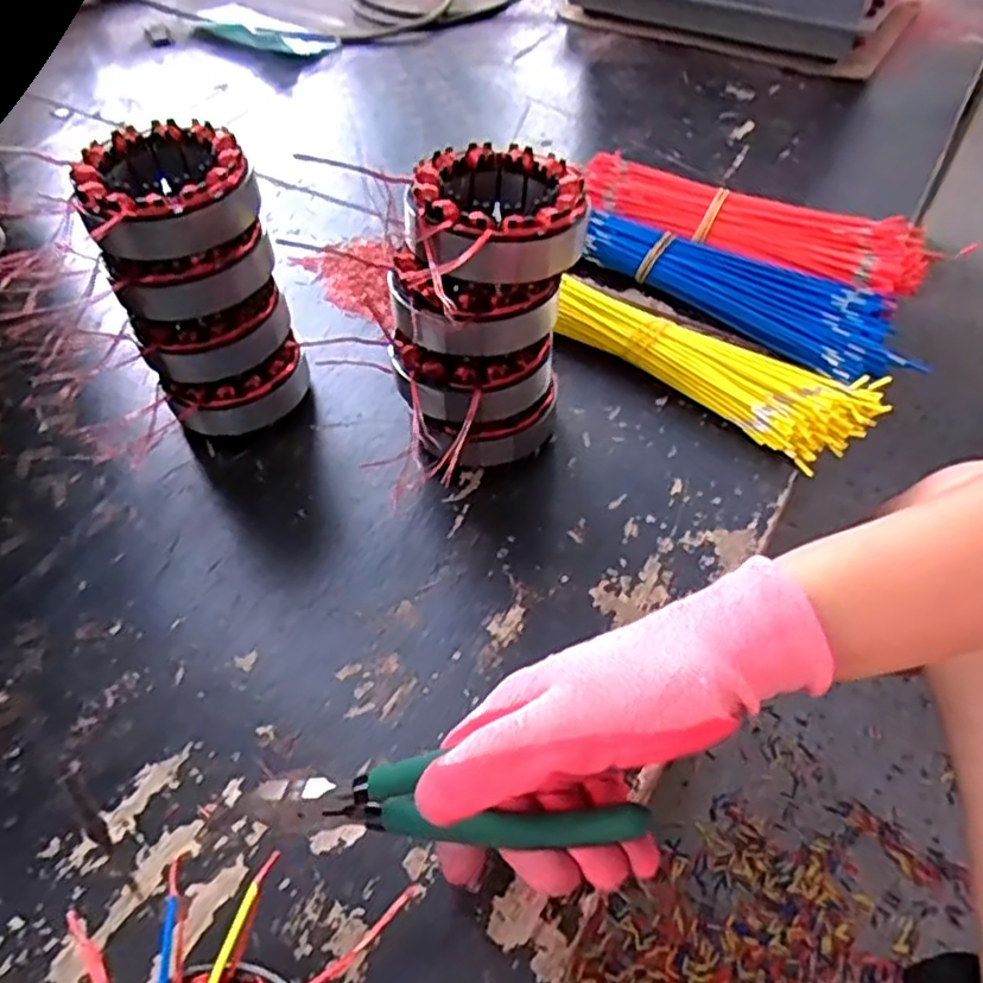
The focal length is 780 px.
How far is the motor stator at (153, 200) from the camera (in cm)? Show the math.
Endpoints: (73, 190), (259, 192)
Real span ≈ 9.7 cm
Span in the image = √((259 − 73)² + (192 − 190)²) = 186 px
Depth = focal length × real span ÷ span in the image = 780 × 9.7 ÷ 186 = 40.7 cm
